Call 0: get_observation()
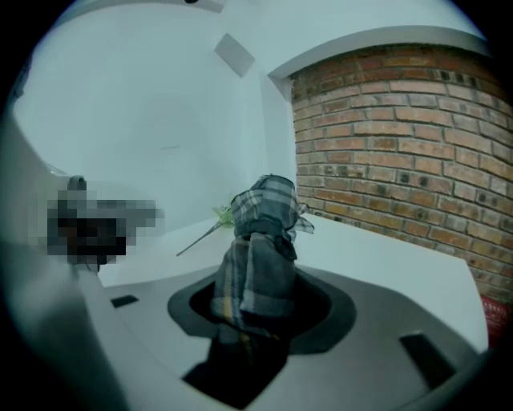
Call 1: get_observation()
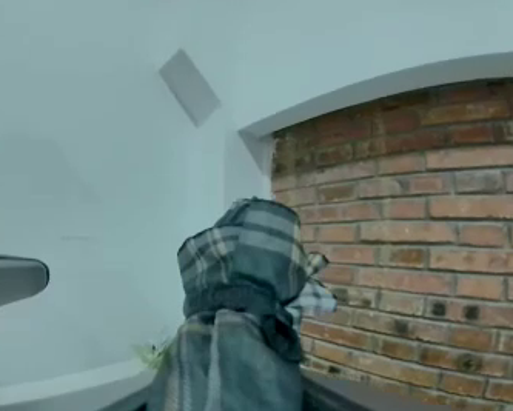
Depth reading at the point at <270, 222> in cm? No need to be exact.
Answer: Roughly 12 centimetres
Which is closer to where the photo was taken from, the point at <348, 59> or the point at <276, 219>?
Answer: The point at <276, 219>
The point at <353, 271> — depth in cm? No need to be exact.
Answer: Roughly 60 centimetres
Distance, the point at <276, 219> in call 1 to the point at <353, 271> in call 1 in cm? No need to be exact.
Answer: Roughly 57 centimetres
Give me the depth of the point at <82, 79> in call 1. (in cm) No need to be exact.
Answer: Roughly 54 centimetres
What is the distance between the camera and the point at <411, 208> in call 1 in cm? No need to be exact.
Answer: Roughly 53 centimetres
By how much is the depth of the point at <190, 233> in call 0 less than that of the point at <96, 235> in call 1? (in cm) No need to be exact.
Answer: 17 centimetres
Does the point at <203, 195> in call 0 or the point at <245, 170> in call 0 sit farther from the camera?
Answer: The point at <245, 170> in call 0
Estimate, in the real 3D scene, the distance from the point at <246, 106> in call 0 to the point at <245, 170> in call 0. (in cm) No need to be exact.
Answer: Roughly 34 centimetres
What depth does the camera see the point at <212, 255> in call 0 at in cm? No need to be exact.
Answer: Roughly 26 centimetres
